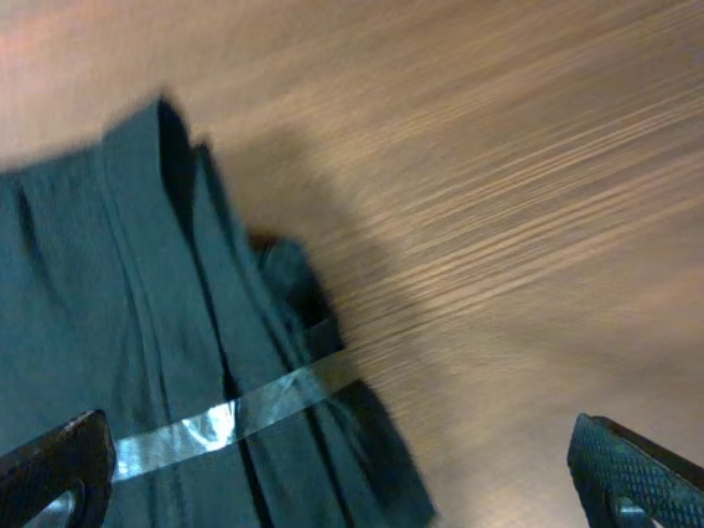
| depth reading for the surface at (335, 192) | 0.227 m. |
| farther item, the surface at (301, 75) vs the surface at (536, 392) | The surface at (301, 75). |
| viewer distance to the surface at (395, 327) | 0.203 m. |
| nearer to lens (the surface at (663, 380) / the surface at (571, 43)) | The surface at (663, 380). |
